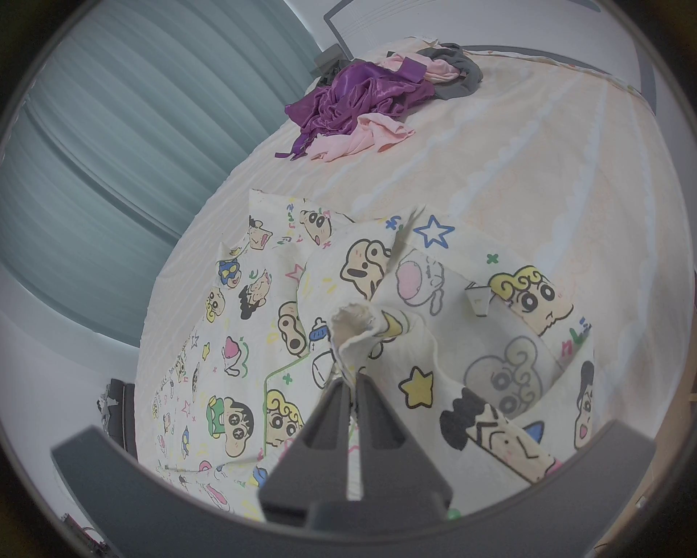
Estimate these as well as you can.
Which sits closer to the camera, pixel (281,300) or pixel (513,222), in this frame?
Pixel (513,222)
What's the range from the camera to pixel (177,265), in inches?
22.8 in
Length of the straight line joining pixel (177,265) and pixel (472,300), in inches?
34.8 in
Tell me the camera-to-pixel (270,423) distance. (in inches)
4.5 in
